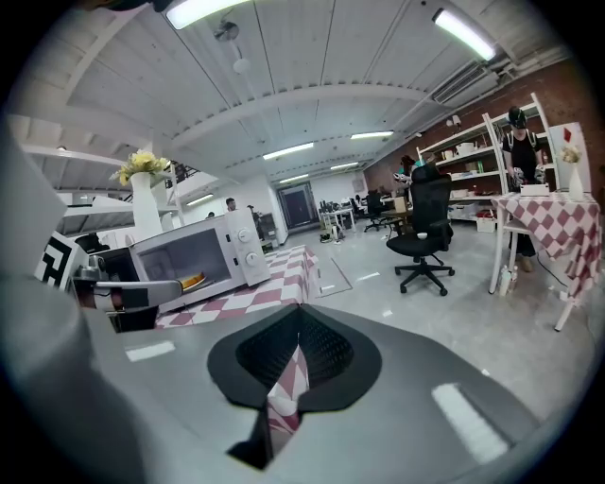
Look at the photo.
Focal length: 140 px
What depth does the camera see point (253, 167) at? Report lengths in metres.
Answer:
About 4.28 m.
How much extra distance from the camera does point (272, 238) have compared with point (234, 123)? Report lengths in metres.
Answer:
About 2.59 m.
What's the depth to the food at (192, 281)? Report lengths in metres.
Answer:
About 0.39 m.
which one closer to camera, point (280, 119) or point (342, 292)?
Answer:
Point (342, 292).
